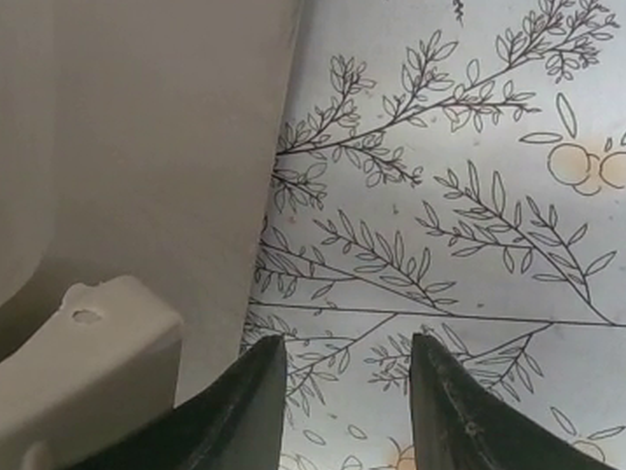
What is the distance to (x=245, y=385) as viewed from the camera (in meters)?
0.109

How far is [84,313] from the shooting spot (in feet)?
0.380

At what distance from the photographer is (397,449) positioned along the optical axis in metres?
0.197

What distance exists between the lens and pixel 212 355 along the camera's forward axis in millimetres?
198

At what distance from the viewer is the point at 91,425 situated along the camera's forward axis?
0.102m

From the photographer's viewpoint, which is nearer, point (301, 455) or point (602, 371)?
point (602, 371)

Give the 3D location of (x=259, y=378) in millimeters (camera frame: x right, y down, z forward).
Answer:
(-9, 24, 114)

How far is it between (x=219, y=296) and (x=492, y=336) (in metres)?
0.074

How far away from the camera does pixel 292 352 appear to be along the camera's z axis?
20.1 centimetres

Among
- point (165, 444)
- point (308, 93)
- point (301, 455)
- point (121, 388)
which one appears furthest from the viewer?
point (301, 455)

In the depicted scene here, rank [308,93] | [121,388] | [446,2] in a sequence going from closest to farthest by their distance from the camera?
[121,388]
[446,2]
[308,93]

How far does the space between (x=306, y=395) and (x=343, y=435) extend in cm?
1.6

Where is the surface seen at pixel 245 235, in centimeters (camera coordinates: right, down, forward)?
(-1.8, 0.0, 18.5)

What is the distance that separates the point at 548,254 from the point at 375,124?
51mm

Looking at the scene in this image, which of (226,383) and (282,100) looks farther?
(282,100)

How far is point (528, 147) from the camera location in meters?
0.150

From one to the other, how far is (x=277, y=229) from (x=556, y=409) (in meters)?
0.087

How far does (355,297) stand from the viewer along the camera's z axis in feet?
0.605

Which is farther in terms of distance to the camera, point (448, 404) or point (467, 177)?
point (467, 177)

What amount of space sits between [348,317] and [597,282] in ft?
0.217

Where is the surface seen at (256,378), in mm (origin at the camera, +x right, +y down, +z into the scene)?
(-9, 24, 113)

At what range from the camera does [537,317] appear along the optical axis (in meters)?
0.163
